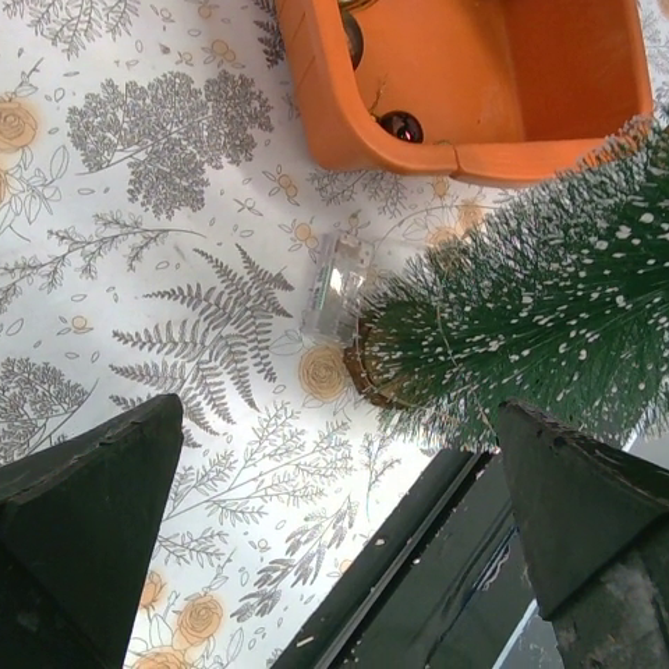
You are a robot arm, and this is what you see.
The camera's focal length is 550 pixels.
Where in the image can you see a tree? [565, 279]
